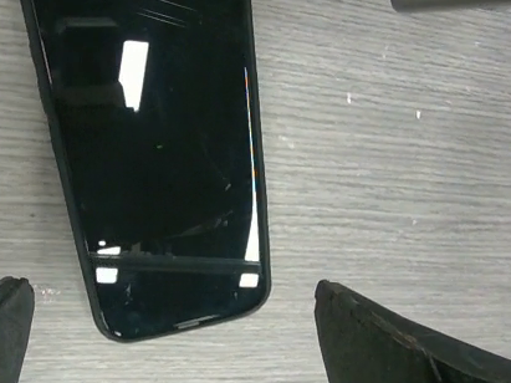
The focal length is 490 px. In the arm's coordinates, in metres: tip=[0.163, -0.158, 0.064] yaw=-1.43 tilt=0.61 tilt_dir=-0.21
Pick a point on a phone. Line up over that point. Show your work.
Phone: pixel (139, 16)
Where the gripper would land: (147, 246)
Error right in the picture ≈ -0.002 m
Error up in the picture ≈ 0.082 m
Picture right, in the arm's axes = (cos(yaw), sin(yaw)) = (cos(-1.43), sin(-1.43)) = (0.140, -0.990)
Picture up, in the arm's axes = (-sin(yaw), cos(yaw)) = (0.990, 0.140)
Move = error right * picture right + error up * picture up = -0.002 * (0.140, -0.990) + 0.082 * (0.990, 0.140) = (0.081, 0.013) m
Target = tip + move = (0.163, -0.158) + (0.081, 0.013) = (0.244, -0.145) m
Distance to move = sqrt(0.081^2 + 0.013^2) = 0.082 m
Lined up before the move (within 0.02 m)? 0.082 >= 0.02, so no
